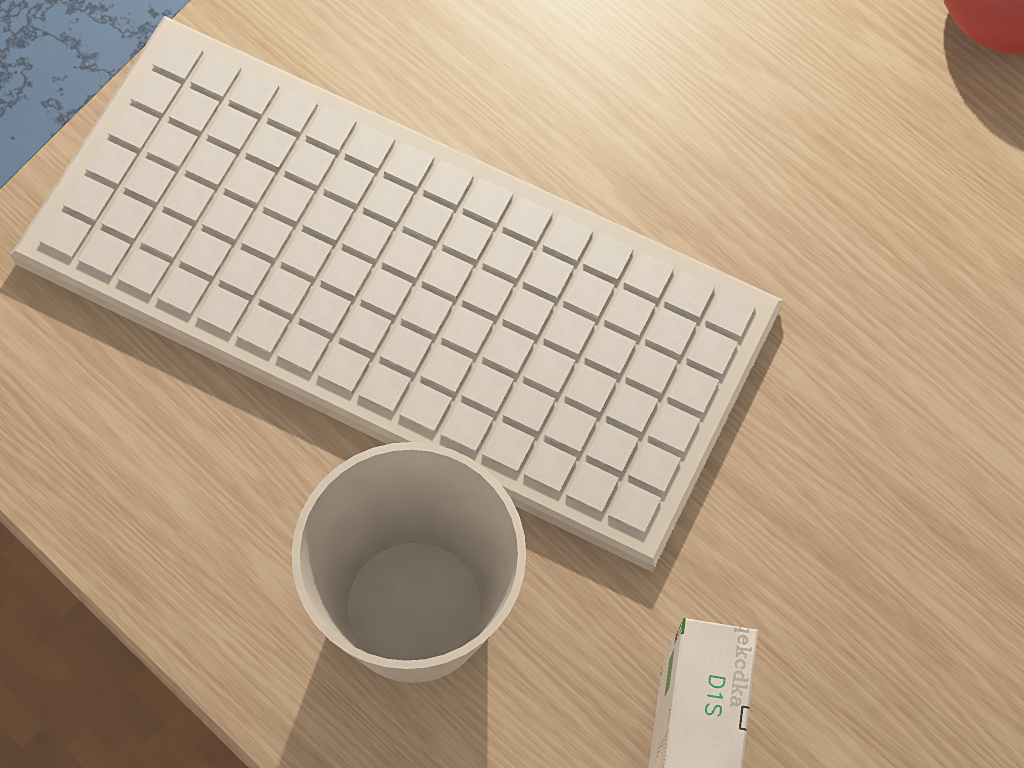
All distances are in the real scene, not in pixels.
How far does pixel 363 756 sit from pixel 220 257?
0.217 m

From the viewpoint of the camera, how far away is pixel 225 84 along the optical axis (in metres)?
0.856

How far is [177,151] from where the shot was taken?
84.4 cm

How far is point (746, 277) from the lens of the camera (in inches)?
33.41

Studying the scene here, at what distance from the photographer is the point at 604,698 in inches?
30.85

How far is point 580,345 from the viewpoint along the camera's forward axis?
817 mm

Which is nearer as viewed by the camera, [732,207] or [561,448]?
[561,448]

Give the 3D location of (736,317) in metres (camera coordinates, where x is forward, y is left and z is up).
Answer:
(0.824, -0.094, 0.028)

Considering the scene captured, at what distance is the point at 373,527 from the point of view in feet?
2.545

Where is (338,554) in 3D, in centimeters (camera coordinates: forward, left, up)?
(76.4, 6.7, -6.6)

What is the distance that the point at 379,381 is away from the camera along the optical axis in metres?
0.810

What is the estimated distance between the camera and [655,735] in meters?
0.762

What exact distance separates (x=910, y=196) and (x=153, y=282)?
0.330 m

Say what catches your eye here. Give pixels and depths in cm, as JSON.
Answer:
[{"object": "keyboard", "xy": [403, 287], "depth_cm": 82.5}]

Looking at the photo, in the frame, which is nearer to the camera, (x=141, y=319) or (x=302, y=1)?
(x=141, y=319)

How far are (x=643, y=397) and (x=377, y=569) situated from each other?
0.426ft

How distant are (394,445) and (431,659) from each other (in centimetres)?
8.2
